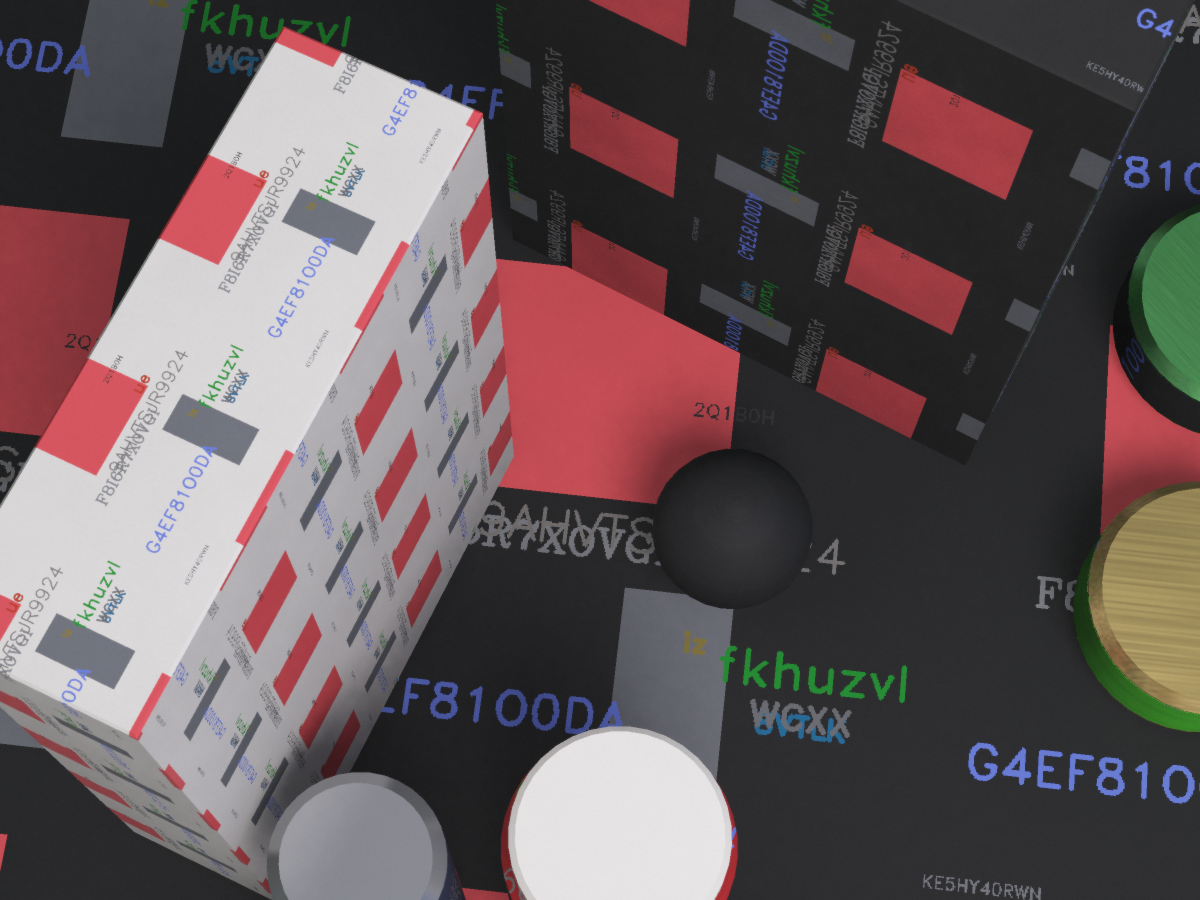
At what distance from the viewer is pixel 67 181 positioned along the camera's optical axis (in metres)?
0.897

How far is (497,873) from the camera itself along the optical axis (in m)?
0.811

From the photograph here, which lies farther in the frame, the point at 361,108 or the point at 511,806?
the point at 511,806

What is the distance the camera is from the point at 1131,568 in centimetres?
81.2

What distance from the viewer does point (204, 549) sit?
0.562 metres

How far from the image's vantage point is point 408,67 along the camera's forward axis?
914 mm

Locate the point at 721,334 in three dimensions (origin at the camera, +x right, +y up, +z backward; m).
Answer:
(0.045, 0.043, -0.867)

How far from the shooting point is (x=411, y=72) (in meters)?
0.913

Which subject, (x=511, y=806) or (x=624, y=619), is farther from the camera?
(x=624, y=619)

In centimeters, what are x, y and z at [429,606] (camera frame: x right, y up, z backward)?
(-6.1, -5.6, -82.9)

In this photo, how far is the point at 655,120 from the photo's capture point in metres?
0.737

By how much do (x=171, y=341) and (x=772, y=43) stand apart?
194 mm

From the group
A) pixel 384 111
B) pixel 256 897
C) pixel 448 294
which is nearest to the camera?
pixel 384 111

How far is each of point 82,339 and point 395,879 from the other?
0.293 metres

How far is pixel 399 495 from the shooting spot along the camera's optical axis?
70.4 cm

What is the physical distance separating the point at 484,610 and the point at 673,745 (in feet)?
0.579

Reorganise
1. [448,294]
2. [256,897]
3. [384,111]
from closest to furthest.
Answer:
[384,111]
[448,294]
[256,897]

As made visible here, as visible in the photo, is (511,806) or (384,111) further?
(511,806)

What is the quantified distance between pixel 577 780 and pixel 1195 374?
0.982 ft

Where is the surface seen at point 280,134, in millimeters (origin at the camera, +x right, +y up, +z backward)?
(-82, 81, -598)

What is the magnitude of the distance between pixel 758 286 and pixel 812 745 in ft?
0.538

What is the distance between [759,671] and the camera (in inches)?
32.87

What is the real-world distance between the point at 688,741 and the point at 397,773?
0.340 feet
